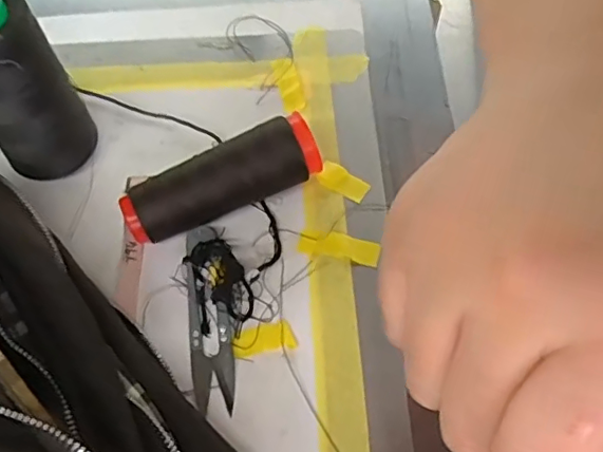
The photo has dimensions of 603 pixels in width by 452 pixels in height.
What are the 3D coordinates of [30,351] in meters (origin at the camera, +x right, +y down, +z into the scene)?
(-0.121, 0.056, 0.269)

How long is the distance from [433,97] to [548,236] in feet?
0.97

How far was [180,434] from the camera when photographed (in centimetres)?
27.3

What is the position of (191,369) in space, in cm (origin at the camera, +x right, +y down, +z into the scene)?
(-5.8, 7.5, 31.4)

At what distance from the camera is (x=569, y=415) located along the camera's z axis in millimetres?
115

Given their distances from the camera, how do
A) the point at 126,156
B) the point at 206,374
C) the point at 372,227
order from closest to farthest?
the point at 206,374 < the point at 372,227 < the point at 126,156

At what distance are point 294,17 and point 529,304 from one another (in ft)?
1.19

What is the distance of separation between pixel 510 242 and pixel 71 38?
0.40 metres

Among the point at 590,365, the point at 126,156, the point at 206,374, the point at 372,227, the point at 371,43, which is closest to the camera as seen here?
the point at 590,365

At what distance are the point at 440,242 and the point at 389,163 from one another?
0.24m

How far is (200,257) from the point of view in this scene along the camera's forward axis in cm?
34.0

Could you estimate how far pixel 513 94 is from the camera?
0.16 meters

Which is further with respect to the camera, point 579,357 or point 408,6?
point 408,6

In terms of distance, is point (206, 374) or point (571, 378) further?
point (206, 374)

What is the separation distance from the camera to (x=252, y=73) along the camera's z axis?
0.41 metres

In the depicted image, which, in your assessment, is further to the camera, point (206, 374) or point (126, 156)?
point (126, 156)

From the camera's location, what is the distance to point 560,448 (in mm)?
116

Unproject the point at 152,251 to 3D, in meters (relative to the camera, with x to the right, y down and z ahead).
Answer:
(-0.086, 0.015, 0.346)

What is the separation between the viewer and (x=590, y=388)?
0.375ft

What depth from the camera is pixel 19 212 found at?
30.0 cm

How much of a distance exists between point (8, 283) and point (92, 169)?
0.377 ft

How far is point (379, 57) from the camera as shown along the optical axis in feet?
1.39

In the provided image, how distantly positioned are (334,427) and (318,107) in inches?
7.98
